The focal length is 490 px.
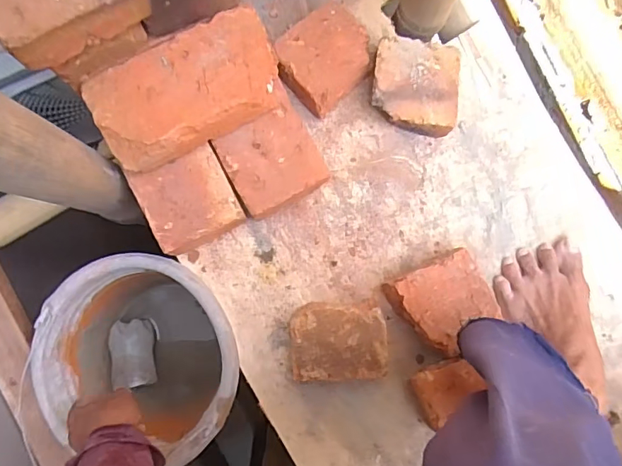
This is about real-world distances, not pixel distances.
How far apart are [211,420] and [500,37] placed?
567 millimetres

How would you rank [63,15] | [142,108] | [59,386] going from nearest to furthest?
[63,15], [142,108], [59,386]

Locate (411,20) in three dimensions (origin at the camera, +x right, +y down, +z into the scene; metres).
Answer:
(0.117, -0.249, 0.570)

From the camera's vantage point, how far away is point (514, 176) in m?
0.575

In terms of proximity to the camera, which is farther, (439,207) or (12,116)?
(439,207)

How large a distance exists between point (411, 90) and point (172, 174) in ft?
0.910

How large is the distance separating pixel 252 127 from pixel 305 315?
210 millimetres

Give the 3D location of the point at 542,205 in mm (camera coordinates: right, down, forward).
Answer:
(273, -32, 573)

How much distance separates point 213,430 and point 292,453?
9.3cm

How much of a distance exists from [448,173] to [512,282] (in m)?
0.147

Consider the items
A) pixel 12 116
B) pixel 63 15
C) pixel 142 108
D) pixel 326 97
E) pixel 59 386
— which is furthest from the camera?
pixel 59 386

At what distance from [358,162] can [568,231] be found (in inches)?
10.28

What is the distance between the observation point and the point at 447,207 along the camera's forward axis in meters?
0.576

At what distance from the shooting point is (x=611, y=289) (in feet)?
1.862

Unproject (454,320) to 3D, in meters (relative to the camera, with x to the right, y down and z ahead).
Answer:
(0.152, 0.094, 0.517)

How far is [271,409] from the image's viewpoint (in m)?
0.548

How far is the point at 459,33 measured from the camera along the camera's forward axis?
23.37 inches

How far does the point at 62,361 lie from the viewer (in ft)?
1.995

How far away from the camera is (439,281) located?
0.521m

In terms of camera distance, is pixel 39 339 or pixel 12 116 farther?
pixel 39 339

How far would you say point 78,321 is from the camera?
0.619 m

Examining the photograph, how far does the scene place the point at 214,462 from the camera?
5.131 feet
